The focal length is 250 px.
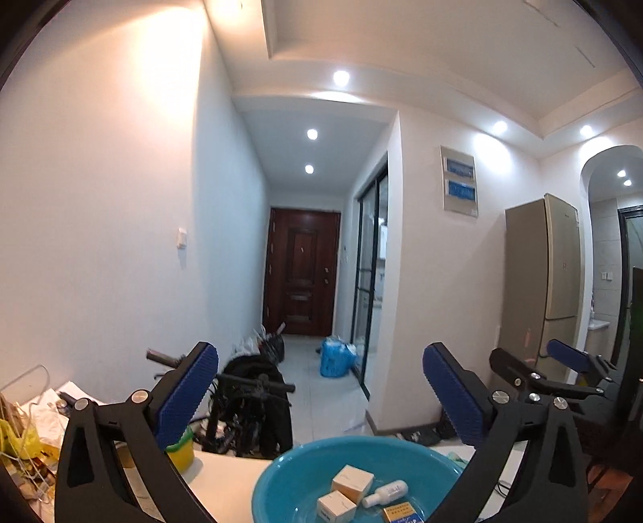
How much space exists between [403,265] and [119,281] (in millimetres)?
1445

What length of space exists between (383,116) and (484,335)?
1803 mm

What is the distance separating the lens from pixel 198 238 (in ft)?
4.421

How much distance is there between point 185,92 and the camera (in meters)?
0.814

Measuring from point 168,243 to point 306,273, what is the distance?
3035mm

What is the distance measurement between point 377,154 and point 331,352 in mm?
2035

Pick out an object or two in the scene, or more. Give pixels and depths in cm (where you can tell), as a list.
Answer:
- tall beige fridge (543, 286)
- dark-framed glass sliding door (368, 282)
- white table (225, 483)
- black bicycle (245, 406): 100.3 cm
- teal basin (281, 479): 29.0 cm
- yellow tub (181, 449): 31.1 cm

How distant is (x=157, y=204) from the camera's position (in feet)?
2.806

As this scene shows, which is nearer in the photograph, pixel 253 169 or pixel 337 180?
pixel 253 169

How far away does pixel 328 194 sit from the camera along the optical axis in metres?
3.896

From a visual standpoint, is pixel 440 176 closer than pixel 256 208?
Yes

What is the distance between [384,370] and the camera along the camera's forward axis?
1513 millimetres

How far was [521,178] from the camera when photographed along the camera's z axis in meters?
1.515

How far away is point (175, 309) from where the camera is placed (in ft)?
3.601

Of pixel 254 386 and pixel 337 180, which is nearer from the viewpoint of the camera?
pixel 254 386

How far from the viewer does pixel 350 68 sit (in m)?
1.169

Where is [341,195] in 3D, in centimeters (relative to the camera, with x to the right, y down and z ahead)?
(33.9, -122.5, 382.5)

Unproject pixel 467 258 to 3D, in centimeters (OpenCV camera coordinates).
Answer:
(100.5, -9.1, 147.1)
